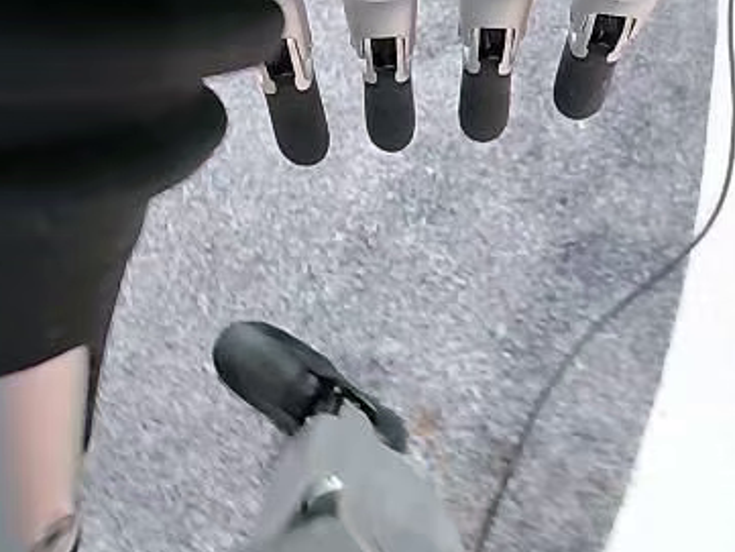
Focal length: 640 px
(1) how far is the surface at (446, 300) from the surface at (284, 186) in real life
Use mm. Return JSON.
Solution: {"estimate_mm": 201}
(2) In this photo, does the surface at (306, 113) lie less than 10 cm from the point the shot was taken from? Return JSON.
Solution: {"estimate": false}
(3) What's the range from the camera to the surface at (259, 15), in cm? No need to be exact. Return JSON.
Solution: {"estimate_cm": 7}
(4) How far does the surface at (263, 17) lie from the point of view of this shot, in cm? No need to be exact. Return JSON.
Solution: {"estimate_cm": 7}
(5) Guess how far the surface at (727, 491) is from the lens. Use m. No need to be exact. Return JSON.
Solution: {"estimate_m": 0.61}
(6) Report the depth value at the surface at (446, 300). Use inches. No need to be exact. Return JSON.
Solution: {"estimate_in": 25}
